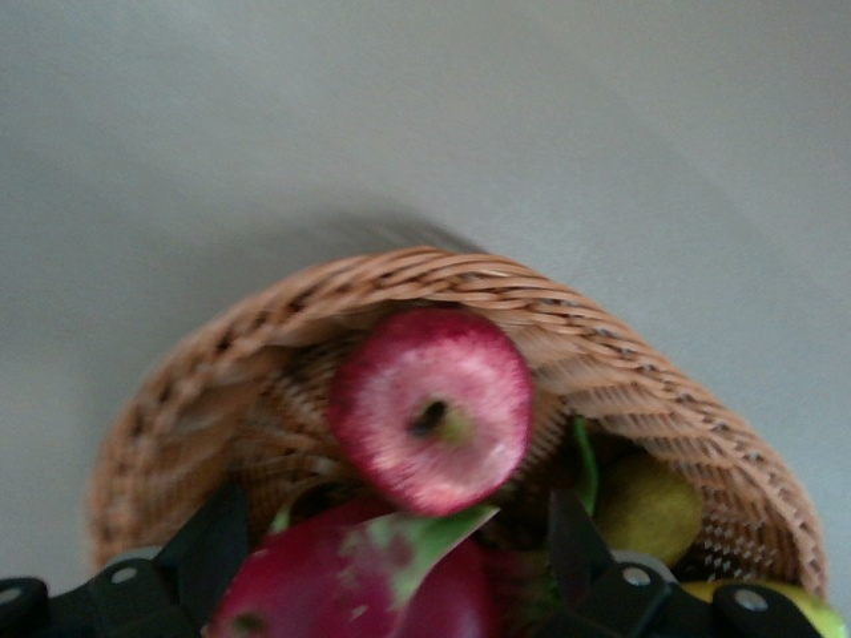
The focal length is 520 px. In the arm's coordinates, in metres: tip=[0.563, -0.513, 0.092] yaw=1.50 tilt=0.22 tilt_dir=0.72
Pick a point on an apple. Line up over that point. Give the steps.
Apple: pixel (432, 411)
Spot straight below the gripper: (395, 510)
Offset right in the picture ≈ 0.014 m
Offset up in the picture ≈ 0.035 m
Picture right, in the arm's axes = (cos(yaw), sin(yaw)) = (cos(1.50), sin(1.50)) = (0.071, 0.997)
Picture up, in the arm's axes = (-sin(yaw), cos(yaw)) = (-0.997, 0.071)
Move = offset right × picture right + offset up × picture up = 0.014 × (0.071, 0.997) + 0.035 × (-0.997, 0.071) = (-0.034, 0.016) m
Goal = tip + move = (0.563, -0.513) + (-0.034, 0.016) = (0.529, -0.497) m
Length of the move = √((-0.034)² + 0.016²) = 0.038 m
Lined up before moving (within 0.02 m)? 0.038 ≥ 0.02, so no
